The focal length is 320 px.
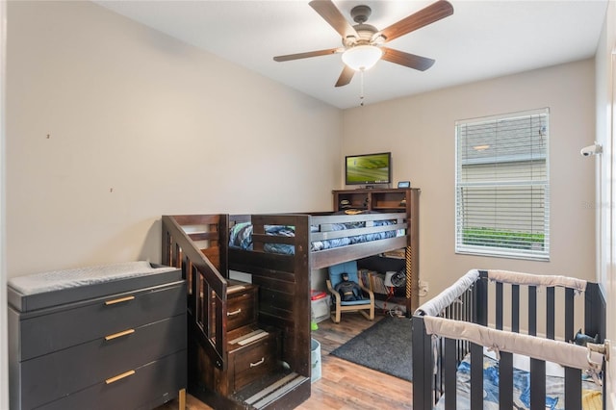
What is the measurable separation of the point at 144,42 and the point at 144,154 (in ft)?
2.61

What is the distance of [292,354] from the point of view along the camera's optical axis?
7.37 ft

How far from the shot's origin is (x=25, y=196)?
1787 mm

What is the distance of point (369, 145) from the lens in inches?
163

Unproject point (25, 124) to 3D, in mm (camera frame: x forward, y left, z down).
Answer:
(1792, 1560, -444)

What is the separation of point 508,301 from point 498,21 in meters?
2.50

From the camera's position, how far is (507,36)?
2.42 metres

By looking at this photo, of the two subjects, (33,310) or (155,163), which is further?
(155,163)

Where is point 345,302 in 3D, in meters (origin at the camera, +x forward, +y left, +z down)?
(3.55, -0.41, 1.07)

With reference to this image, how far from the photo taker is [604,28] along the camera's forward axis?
2.22 metres

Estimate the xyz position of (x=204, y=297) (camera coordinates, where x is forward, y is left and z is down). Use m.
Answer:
(2.06, 0.66, 0.59)

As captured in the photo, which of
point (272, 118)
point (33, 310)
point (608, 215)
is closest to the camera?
point (608, 215)

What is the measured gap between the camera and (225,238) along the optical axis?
8.93 ft

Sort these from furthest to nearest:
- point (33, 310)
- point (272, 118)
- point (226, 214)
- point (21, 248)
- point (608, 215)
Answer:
1. point (272, 118)
2. point (226, 214)
3. point (21, 248)
4. point (33, 310)
5. point (608, 215)

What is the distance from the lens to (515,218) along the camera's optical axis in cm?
320

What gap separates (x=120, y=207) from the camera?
2.18m

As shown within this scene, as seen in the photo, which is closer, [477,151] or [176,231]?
[176,231]

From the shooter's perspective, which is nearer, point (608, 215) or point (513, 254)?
point (608, 215)

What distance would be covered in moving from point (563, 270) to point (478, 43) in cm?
213

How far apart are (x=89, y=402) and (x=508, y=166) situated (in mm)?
3761

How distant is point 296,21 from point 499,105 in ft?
7.36

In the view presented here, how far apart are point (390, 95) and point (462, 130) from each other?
89 cm

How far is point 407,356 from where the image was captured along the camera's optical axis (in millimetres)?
2705
